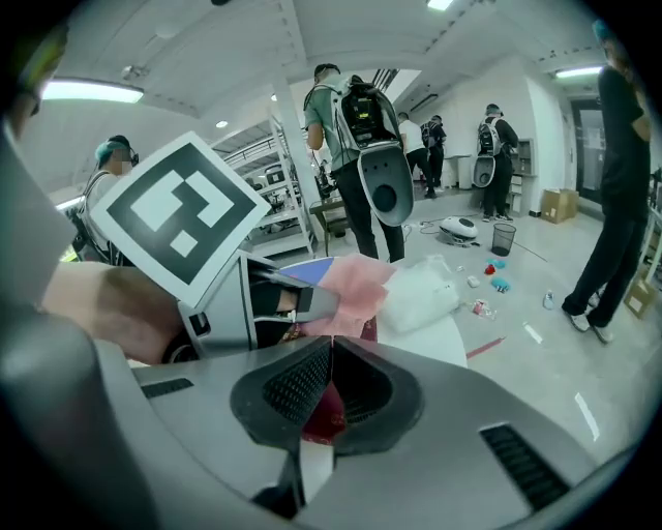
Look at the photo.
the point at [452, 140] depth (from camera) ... 101.0 inches.
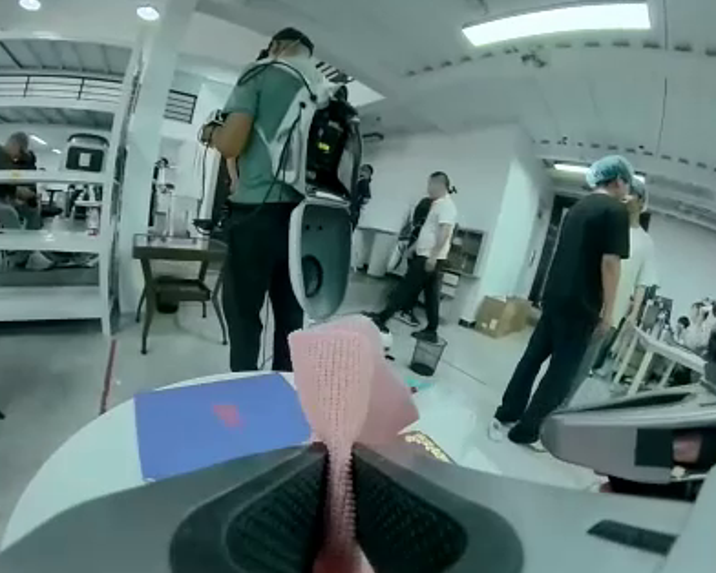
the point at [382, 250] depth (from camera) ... 165.9 inches.
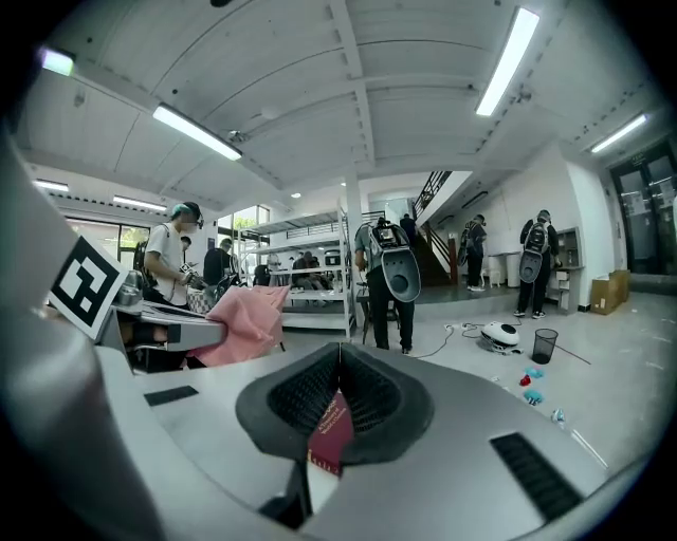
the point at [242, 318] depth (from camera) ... 6.9 inches.
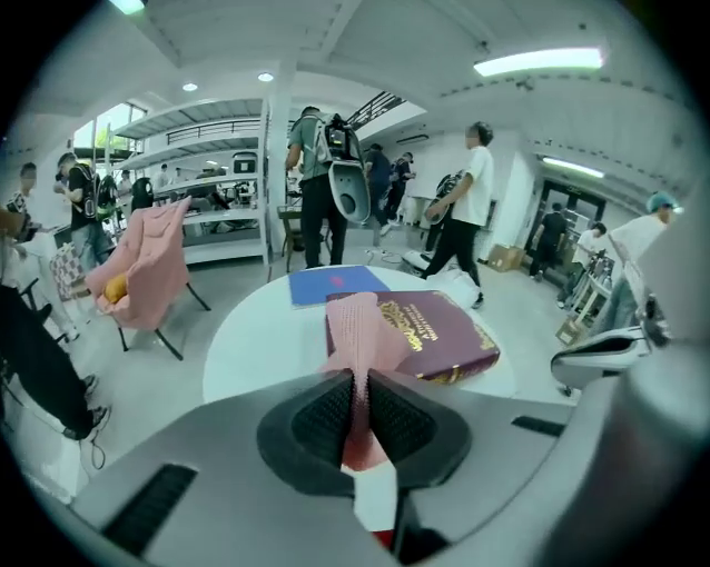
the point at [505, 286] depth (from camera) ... 85.0 inches.
